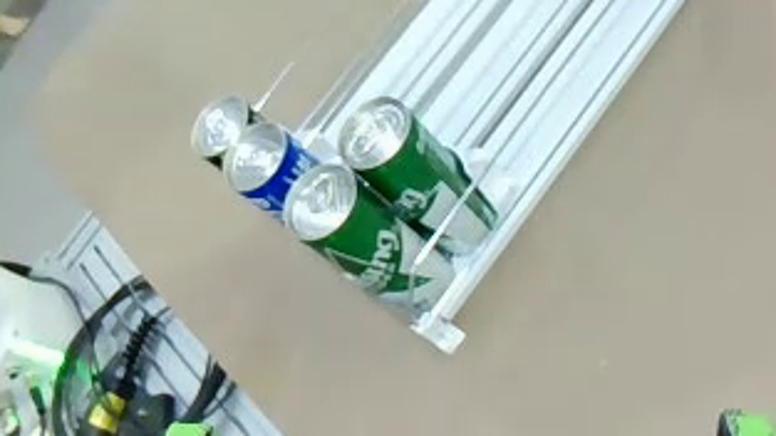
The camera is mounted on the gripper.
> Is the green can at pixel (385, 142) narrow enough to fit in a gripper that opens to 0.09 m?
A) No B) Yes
B
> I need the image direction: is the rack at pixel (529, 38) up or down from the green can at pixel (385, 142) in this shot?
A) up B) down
A
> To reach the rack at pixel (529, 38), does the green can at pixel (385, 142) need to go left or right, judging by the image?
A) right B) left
A
